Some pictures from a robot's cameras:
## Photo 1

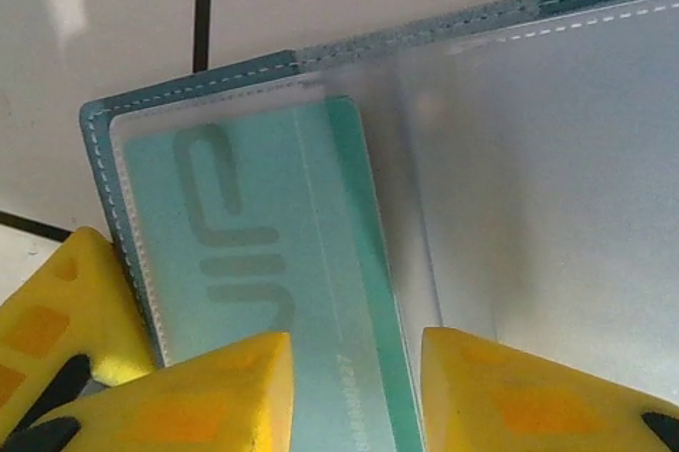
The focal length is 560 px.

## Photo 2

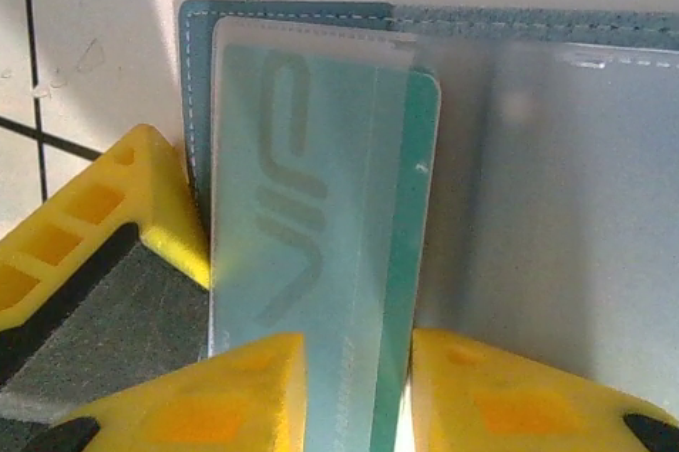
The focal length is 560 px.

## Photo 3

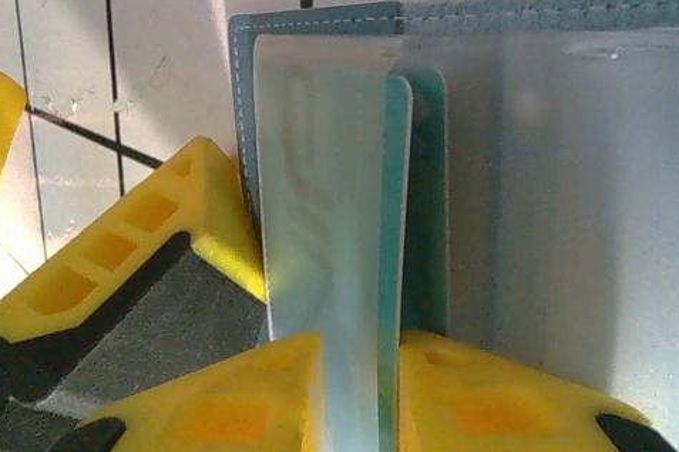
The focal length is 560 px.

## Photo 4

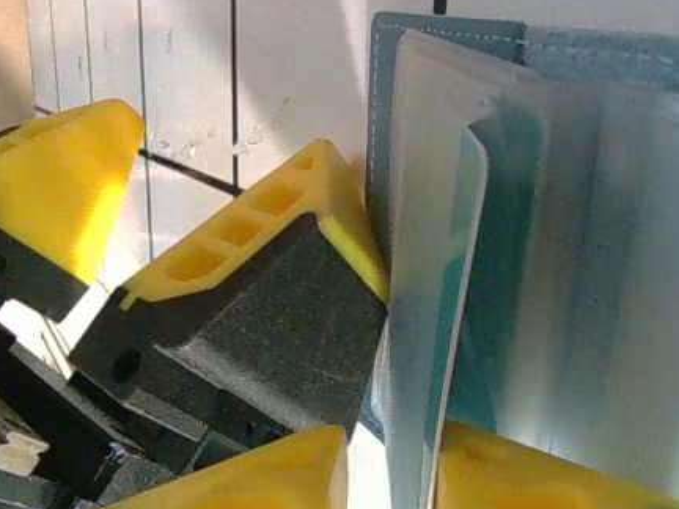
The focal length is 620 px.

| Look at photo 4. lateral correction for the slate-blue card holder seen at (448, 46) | Right. |
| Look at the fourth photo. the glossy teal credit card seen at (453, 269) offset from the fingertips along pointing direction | 0.9 centimetres. |
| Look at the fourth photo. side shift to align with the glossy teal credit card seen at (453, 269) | Right by 1.0 centimetres. |
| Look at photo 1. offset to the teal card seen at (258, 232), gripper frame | Left by 1.8 centimetres; up by 1.1 centimetres; forward by 2.2 centimetres. |
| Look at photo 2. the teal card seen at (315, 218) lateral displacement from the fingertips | Left by 0.7 centimetres. |
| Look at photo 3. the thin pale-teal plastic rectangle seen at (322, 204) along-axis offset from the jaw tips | 1.7 centimetres. |
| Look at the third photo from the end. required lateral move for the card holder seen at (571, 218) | Right. |
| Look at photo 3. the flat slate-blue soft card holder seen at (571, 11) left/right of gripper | Right. |
